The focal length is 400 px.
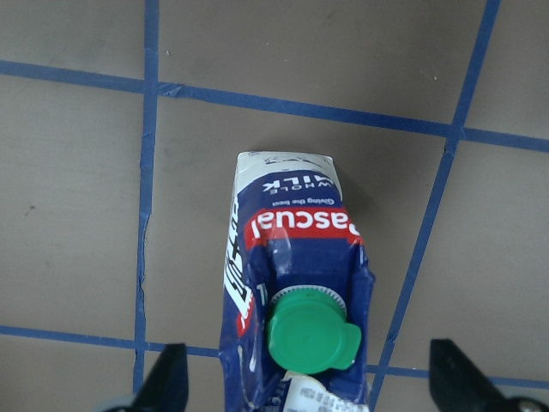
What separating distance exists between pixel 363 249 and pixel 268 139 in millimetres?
174

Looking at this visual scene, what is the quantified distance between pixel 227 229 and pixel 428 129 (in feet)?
0.594

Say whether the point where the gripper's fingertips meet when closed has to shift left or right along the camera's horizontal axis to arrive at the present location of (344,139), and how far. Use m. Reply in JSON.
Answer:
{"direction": "right", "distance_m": 0.042}

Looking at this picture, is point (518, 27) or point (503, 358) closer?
point (518, 27)

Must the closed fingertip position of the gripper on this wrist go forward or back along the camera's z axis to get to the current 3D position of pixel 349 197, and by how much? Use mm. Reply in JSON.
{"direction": "forward", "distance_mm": 170}

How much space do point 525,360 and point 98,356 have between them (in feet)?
1.382

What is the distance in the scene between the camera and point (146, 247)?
34.5 cm

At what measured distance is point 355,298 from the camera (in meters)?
0.155

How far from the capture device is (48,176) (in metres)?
0.320

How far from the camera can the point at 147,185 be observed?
32.5 cm

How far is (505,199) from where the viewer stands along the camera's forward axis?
1.094ft

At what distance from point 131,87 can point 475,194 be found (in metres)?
0.286

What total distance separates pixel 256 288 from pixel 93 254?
9.84 inches

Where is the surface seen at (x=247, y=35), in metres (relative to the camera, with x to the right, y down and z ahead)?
(-0.021, -0.122, 0.286)

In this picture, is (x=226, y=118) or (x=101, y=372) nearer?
(x=226, y=118)

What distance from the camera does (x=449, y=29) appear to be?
0.286 m

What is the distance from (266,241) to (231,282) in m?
0.074

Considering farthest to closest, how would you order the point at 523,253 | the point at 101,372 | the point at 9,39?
the point at 101,372 → the point at 523,253 → the point at 9,39

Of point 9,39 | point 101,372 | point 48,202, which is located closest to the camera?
point 9,39

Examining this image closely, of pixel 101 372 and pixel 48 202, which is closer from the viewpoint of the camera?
pixel 48 202

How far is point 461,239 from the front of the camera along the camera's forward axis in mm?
346

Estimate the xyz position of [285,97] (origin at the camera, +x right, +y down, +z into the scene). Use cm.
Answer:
(0.7, -8.2, 30.1)

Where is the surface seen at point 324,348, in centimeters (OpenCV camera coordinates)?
(1.8, 5.3, 14.9)

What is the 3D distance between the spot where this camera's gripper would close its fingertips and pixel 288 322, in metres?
0.020

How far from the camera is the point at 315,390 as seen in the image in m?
0.158

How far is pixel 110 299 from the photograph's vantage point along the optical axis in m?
0.363

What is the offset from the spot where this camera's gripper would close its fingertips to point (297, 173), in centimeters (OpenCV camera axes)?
(-0.1, -7.4, 4.4)
